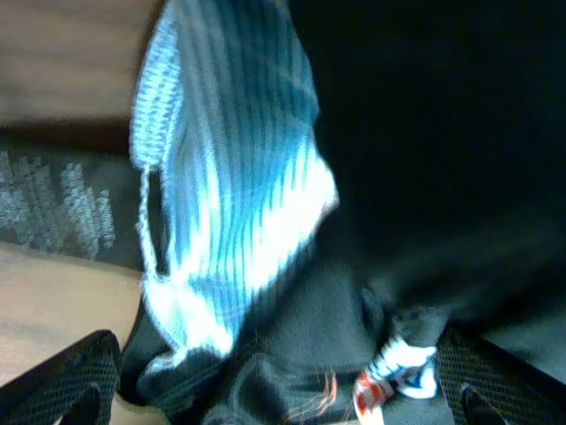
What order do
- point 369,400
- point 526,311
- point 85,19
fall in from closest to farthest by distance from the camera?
1. point 85,19
2. point 526,311
3. point 369,400

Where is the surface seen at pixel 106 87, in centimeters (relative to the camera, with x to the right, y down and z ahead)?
(-3.2, -2.2, 6.8)

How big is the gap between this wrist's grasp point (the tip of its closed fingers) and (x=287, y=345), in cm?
1.1

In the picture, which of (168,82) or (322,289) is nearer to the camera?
(168,82)

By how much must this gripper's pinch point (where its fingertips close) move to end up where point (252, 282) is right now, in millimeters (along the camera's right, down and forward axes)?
(-6, -15, 8)

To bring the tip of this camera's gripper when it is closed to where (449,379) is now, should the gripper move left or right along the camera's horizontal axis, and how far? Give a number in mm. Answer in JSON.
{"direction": "right", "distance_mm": 41}

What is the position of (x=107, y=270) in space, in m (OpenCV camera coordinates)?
(-0.047, 0.016, 0.102)

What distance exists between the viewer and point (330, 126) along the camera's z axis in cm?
7.4

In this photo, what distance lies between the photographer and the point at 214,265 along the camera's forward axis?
0.09m

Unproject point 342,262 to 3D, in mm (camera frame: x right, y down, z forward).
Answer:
(14, 12, 93)

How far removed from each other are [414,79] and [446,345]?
0.204 ft

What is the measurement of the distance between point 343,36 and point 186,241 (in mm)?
51

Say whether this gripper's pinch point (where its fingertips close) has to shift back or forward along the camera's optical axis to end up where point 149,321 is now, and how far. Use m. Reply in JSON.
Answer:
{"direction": "forward", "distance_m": 0.021}

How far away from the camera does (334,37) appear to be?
63 millimetres

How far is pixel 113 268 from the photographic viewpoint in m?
0.10

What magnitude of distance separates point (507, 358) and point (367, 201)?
0.04m

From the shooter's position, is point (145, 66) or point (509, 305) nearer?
point (145, 66)

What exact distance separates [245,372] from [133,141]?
0.08 m

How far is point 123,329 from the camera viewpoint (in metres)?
0.12

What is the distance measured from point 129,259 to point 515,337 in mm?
96

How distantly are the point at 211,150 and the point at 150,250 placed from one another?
0.03 m

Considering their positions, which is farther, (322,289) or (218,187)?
(322,289)

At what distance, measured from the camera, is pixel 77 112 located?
71 millimetres

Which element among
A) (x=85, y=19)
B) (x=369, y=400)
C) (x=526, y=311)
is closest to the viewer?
(x=85, y=19)

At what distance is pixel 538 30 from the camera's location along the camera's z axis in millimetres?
63

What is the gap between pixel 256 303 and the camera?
0.11 metres

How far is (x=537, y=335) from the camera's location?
0.295ft
